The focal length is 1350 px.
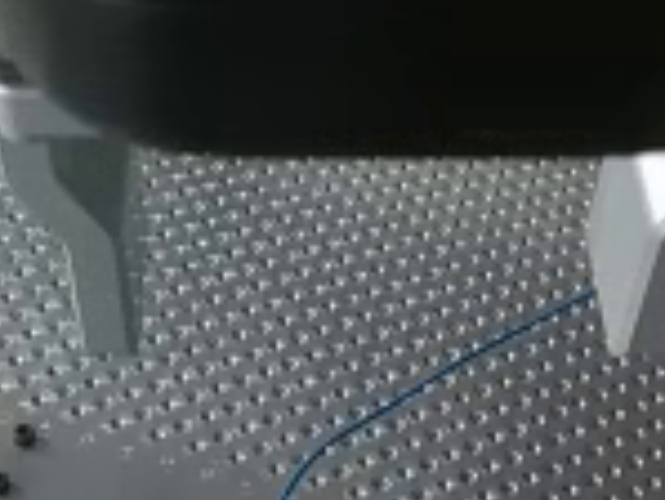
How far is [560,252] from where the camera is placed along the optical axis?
2.630 feet

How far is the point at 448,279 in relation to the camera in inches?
30.25

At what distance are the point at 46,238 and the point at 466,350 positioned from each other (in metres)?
0.23

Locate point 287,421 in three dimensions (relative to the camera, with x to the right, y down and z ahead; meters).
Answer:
(-0.022, 0.085, 0.666)

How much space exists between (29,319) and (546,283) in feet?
0.96

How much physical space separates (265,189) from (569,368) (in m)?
0.20

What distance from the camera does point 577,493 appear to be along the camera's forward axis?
2.184ft

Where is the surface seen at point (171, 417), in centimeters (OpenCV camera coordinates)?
(-7.8, 8.1, 65.4)

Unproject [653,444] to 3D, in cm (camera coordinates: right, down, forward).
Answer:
(16.4, 9.9, 69.9)

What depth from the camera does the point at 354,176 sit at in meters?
0.82

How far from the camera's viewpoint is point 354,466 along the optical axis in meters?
0.65

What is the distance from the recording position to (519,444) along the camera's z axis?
68.3cm

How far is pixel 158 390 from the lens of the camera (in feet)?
2.18

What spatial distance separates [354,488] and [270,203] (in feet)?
0.69

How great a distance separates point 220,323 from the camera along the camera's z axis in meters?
0.71

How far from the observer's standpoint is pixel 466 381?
0.71m
